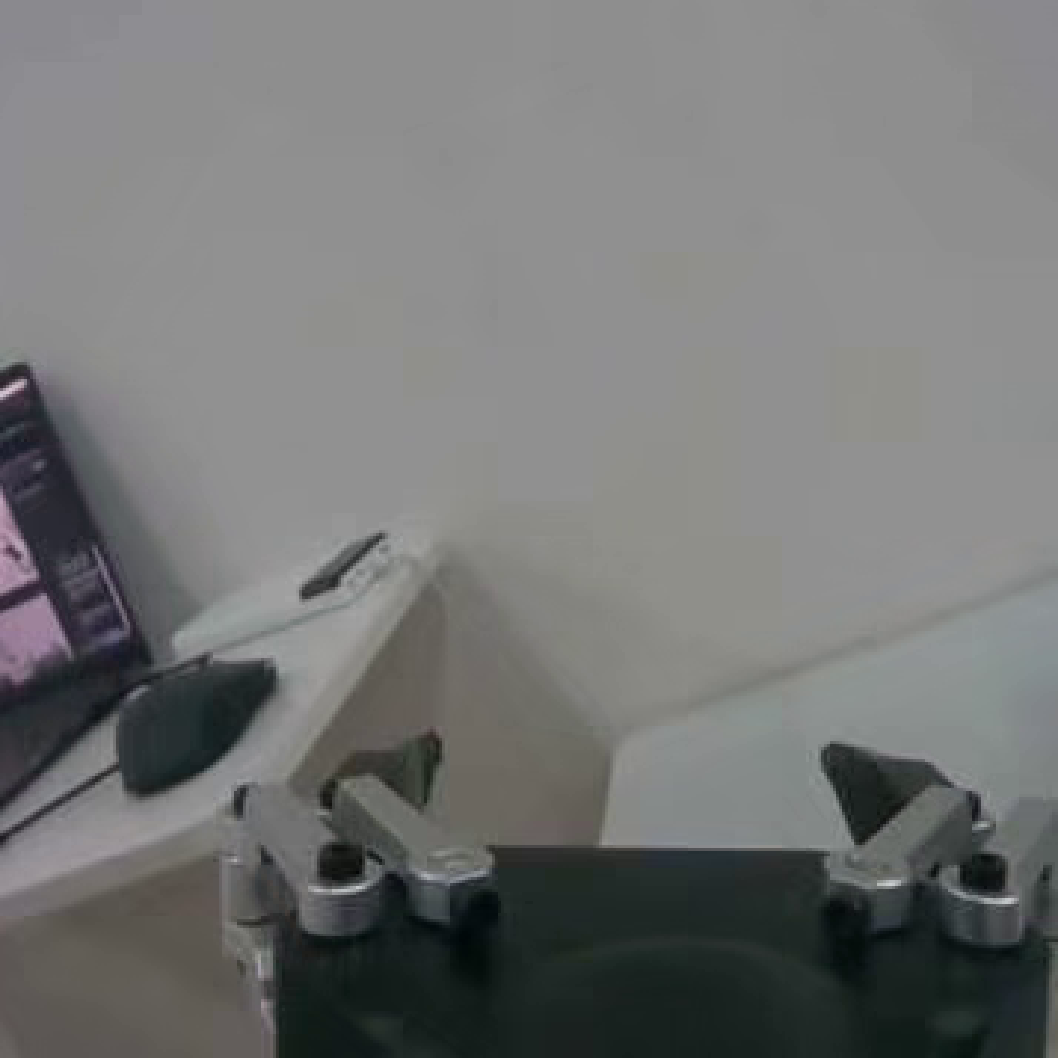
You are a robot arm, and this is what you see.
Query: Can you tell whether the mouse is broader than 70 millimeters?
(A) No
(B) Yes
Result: B
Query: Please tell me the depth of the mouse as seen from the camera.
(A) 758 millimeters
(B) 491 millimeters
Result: B
